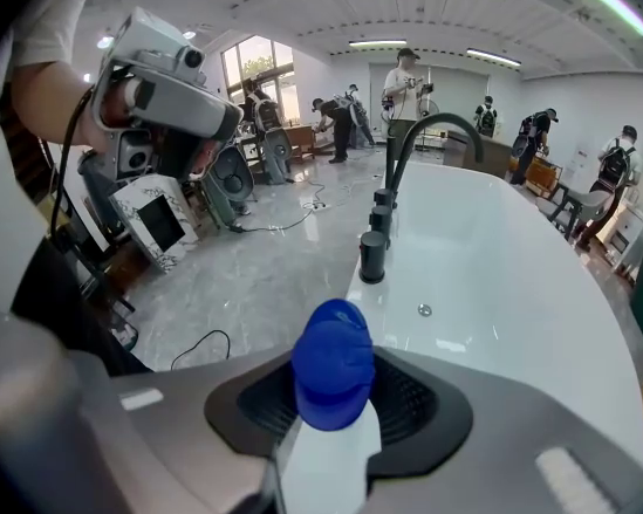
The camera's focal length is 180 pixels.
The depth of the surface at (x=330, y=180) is 251.0 centimetres.
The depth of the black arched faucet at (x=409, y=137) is 35.3 centimetres.
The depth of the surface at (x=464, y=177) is 82.2 centimetres.
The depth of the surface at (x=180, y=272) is 137.1 centimetres.
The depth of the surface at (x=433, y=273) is 85.6 centimetres.
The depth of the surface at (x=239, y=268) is 129.9 centimetres.
